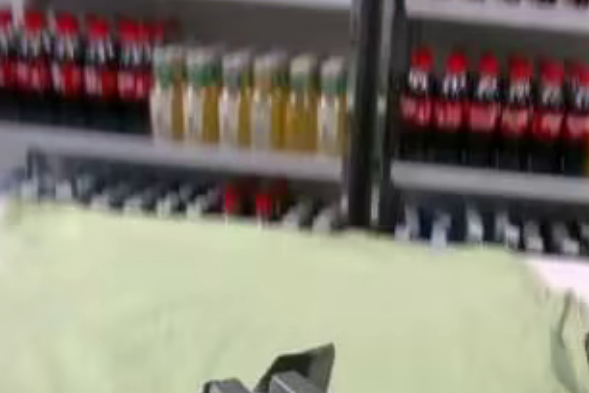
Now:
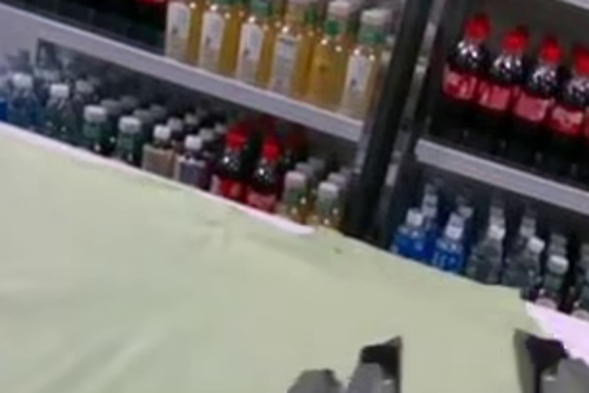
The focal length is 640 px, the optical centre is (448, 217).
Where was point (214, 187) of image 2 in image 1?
hidden
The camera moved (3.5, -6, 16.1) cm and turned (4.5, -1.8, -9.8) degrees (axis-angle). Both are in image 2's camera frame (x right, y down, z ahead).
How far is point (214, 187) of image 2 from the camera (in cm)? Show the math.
Same point in image 1: hidden, so can't triangulate
Estimated depth ≈ 128.0 cm
